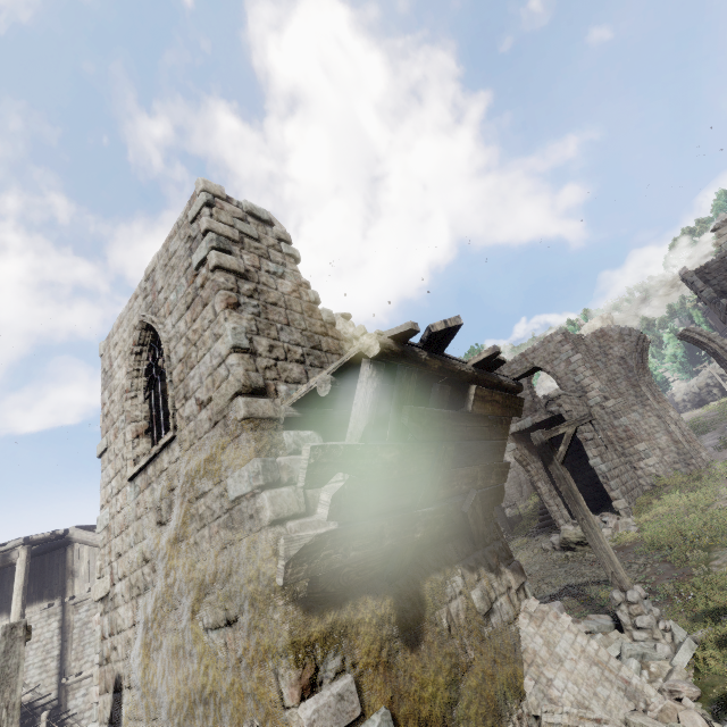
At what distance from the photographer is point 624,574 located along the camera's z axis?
7.71 meters

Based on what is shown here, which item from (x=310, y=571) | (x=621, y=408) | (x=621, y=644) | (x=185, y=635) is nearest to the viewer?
(x=310, y=571)

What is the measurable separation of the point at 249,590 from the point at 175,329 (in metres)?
4.75

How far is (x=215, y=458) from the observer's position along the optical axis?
5.19 metres

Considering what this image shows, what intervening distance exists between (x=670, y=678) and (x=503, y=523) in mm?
27846

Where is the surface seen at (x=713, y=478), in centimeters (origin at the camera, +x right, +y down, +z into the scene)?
(1600, 526, 1659)

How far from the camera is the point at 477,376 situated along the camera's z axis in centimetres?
630

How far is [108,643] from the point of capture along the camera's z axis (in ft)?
22.1

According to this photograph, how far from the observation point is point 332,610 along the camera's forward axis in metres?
4.26

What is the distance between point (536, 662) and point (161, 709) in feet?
19.3

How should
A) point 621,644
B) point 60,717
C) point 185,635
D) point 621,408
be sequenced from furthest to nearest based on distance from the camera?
point 621,408 → point 60,717 → point 621,644 → point 185,635

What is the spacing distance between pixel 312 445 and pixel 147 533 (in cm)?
460

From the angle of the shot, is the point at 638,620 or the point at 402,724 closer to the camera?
the point at 402,724

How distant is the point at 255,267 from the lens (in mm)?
6875

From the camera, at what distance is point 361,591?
184 inches

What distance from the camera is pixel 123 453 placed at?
25.3 ft

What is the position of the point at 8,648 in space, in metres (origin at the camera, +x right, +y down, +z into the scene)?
(-4.85, 3.89, 4.97)

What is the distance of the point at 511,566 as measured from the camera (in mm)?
7547

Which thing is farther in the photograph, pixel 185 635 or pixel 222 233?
pixel 222 233

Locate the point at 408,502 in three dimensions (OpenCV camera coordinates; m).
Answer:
(0.66, 2.04, 5.34)

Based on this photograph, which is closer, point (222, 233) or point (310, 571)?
point (310, 571)

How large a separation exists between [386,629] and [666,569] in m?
10.9

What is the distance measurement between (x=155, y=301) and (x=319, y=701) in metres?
7.50
